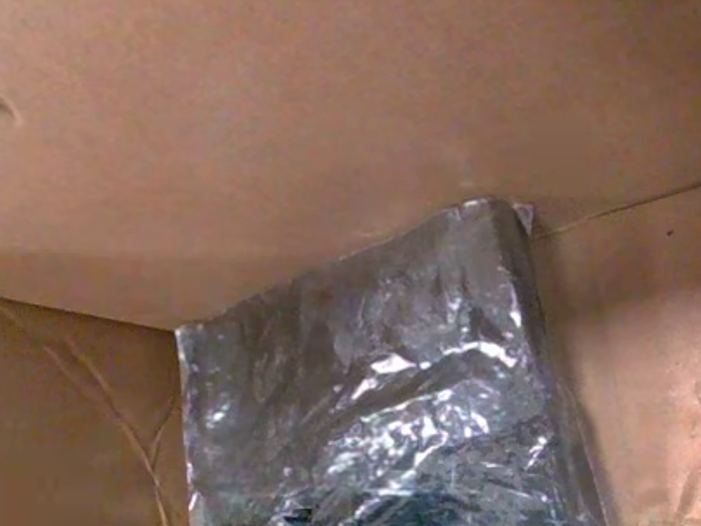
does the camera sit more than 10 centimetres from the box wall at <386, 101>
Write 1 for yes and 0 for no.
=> 1
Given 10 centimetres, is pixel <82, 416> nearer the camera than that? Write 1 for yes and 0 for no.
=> 0
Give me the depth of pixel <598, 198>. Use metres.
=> About 0.19 metres
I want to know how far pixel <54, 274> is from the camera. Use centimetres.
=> About 23 centimetres
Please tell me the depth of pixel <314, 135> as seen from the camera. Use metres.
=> About 0.16 metres
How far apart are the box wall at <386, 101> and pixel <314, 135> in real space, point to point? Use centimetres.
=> About 2 centimetres
